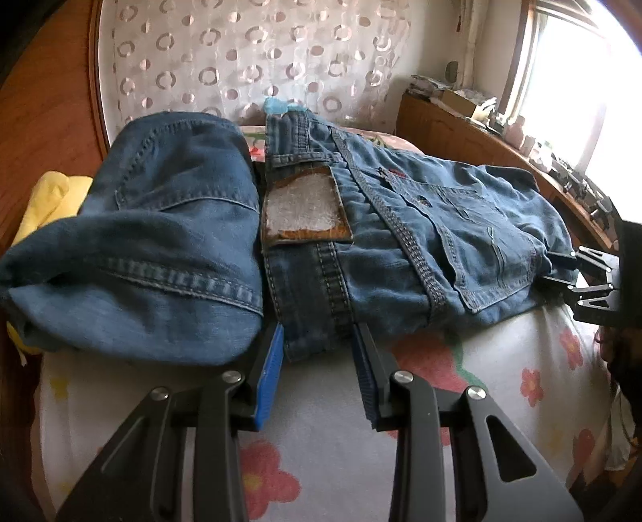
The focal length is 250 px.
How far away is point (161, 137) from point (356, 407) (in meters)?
0.275

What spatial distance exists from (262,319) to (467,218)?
0.636 ft

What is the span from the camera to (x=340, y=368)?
0.126m

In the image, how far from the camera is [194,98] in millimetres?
1270

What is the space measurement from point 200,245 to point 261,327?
0.048 meters

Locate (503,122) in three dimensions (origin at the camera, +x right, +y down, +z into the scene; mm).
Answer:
(1299, -1019, 1138)

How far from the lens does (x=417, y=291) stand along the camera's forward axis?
0.126 m

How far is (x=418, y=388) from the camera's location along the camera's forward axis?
0.068 metres

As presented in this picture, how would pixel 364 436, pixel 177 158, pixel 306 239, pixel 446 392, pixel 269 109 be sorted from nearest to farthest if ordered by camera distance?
pixel 446 392, pixel 364 436, pixel 306 239, pixel 177 158, pixel 269 109

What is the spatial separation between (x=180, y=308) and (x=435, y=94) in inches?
81.11

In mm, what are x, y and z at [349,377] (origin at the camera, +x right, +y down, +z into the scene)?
(16, 60, 123)

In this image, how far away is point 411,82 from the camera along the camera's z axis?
154.0 centimetres

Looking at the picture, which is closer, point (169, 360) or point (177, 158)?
point (169, 360)

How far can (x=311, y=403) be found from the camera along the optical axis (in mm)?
111

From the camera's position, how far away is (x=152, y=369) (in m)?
0.103

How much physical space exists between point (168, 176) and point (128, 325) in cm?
11.8

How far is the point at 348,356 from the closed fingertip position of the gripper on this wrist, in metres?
0.023

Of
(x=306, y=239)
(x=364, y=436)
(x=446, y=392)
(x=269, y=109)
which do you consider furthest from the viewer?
(x=269, y=109)

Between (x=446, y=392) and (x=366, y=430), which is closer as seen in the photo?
(x=446, y=392)

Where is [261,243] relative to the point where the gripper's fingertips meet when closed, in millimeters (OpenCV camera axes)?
(-32, -48, 5)

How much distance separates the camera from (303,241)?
5.28 inches

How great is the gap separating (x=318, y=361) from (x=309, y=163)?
14.2cm

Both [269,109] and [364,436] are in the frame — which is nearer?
[364,436]

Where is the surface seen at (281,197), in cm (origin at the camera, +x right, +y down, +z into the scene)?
(-2.6, -4.7, 16.0)

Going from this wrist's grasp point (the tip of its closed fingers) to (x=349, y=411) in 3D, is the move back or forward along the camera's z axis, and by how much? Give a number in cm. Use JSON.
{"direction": "back", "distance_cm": 2.0}

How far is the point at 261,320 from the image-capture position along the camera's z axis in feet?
0.374

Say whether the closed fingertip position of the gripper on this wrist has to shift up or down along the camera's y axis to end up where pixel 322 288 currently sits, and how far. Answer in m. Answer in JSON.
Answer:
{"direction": "up", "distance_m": 0.024}
